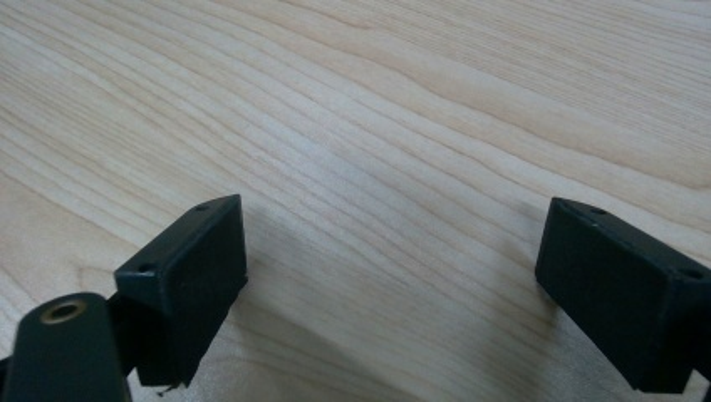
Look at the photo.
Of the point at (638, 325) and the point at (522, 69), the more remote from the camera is the point at (522, 69).
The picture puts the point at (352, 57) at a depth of 14.0 cm.
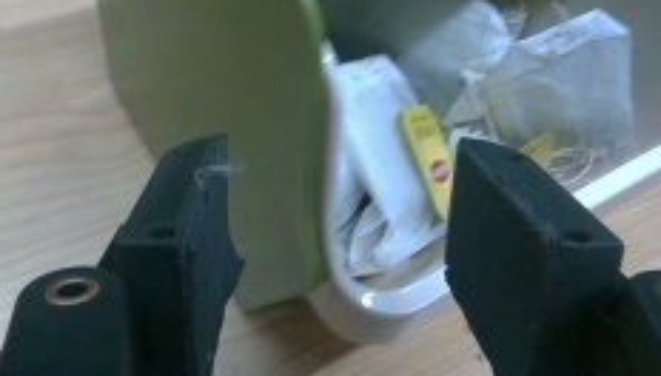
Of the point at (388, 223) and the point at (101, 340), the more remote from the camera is the point at (388, 223).
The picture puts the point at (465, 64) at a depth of 17.9 cm.
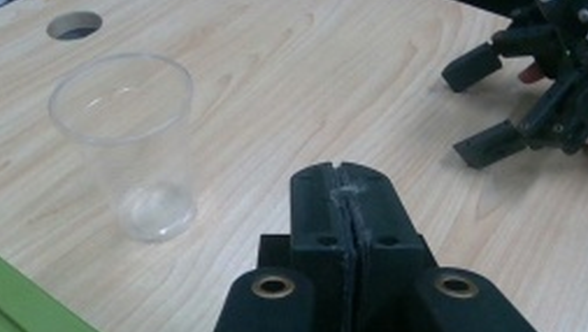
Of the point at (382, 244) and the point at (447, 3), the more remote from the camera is the point at (447, 3).
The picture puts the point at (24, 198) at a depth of 32.8 cm.
